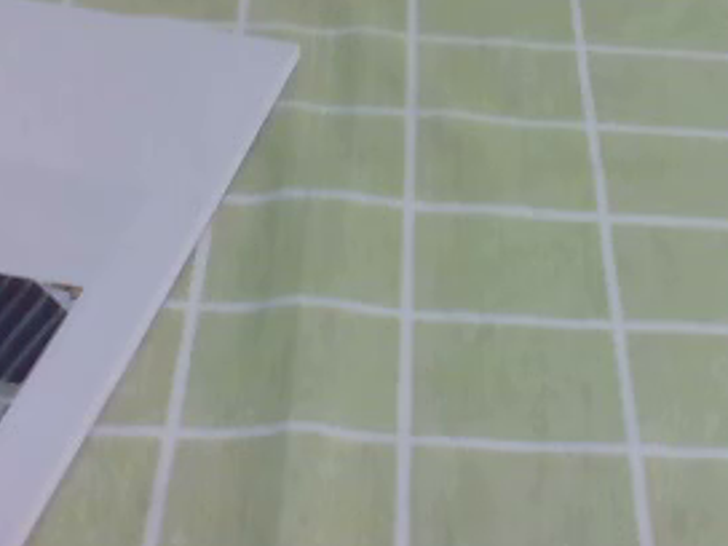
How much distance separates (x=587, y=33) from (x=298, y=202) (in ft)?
0.372

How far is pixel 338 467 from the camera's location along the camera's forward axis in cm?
32.4

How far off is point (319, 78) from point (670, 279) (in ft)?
0.373

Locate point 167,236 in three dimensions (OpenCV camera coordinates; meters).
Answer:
(-0.045, -0.008, 0.378)

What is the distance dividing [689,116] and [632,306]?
8.2cm

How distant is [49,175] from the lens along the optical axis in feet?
1.291

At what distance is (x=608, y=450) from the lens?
0.330 metres

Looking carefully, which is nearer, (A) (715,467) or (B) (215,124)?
(A) (715,467)

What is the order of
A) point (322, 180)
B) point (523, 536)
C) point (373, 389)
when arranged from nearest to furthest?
1. point (523, 536)
2. point (373, 389)
3. point (322, 180)

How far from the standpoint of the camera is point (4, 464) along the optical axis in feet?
1.058

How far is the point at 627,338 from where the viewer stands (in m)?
0.357

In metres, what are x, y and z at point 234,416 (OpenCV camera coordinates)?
(-0.026, 0.029, 0.334)

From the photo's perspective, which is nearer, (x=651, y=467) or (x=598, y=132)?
(x=651, y=467)

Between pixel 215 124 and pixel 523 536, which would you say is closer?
pixel 523 536

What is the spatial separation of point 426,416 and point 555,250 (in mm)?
65

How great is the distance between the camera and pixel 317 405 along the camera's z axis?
337mm

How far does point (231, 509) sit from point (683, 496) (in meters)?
0.090

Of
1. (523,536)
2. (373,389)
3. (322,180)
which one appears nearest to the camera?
(523,536)

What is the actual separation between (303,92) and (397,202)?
0.051 meters

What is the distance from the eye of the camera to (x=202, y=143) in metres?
0.407

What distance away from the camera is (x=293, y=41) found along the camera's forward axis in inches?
17.53

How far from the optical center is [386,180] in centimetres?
39.8

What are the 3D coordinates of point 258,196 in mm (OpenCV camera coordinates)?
(-25, -18, 392)
